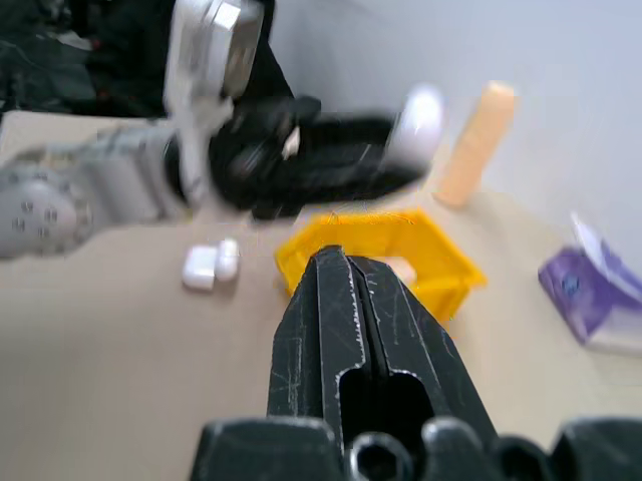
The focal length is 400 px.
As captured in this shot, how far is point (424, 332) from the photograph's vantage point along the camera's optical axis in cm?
6.6

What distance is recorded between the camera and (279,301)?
0.396 metres

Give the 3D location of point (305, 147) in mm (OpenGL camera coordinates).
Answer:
(-6, 50, -214)

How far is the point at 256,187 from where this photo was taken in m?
0.211

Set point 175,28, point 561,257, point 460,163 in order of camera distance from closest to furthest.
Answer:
point 175,28, point 561,257, point 460,163

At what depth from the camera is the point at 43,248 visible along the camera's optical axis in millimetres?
244

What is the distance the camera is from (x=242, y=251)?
44.1cm

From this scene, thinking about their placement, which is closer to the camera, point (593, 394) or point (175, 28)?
point (175, 28)

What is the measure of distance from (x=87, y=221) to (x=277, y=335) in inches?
9.06

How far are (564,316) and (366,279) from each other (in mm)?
485

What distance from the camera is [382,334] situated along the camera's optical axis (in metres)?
0.063

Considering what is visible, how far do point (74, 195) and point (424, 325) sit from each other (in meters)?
0.241

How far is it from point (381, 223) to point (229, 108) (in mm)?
249

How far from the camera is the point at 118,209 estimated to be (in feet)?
0.823

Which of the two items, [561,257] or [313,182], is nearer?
[313,182]

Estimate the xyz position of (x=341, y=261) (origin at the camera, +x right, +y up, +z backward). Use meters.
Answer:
(0.005, -0.004, -0.079)

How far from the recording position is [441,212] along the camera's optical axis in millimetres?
637

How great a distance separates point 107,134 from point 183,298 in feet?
0.555

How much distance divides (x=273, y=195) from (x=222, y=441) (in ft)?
0.576

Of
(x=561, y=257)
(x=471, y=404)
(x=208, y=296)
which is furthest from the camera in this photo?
(x=561, y=257)

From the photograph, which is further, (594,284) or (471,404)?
(594,284)

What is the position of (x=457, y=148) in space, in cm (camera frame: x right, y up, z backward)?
(21.6, 13.9, -60.6)

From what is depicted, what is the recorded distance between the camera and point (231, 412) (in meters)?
0.298
